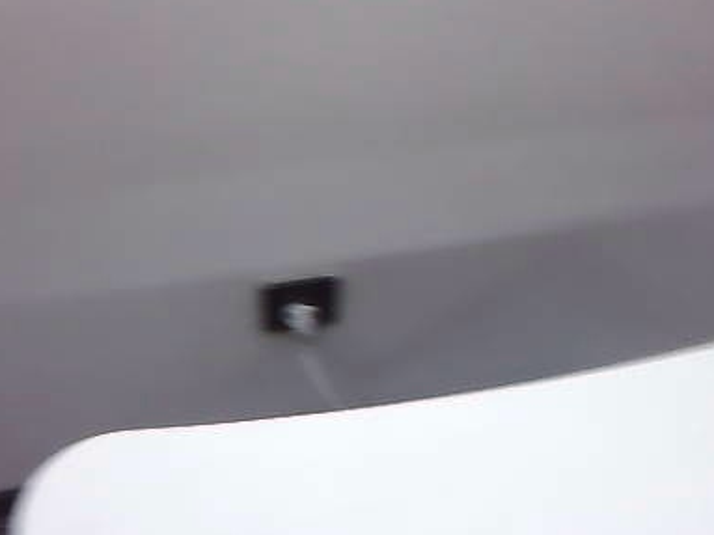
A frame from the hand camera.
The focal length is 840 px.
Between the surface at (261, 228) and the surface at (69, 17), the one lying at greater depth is the surface at (261, 228).
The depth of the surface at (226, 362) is 100.5 centimeters.
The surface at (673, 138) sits 89.2 centimeters from the camera.
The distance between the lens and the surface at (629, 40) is 78.3 centimeters.
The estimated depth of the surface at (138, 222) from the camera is 82.8 centimeters.
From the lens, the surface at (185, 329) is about 95.1 centimeters away.
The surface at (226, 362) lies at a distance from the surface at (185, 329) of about 7.9 centimeters.
